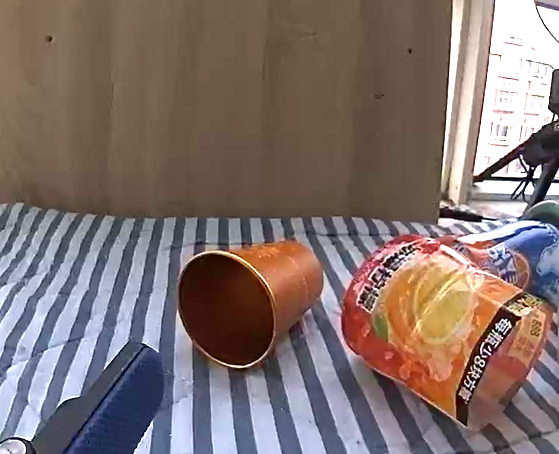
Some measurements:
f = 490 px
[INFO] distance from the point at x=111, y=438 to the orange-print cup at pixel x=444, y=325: 17.9 centimetres.
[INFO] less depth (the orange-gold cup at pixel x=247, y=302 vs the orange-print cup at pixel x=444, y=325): The orange-print cup.
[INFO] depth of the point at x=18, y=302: 32.7 centimetres.
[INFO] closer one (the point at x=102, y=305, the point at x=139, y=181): The point at x=102, y=305.
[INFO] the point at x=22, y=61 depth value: 47.3 centimetres.
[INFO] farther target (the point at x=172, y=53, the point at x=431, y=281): The point at x=172, y=53.
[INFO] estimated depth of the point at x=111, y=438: 8.8 centimetres.
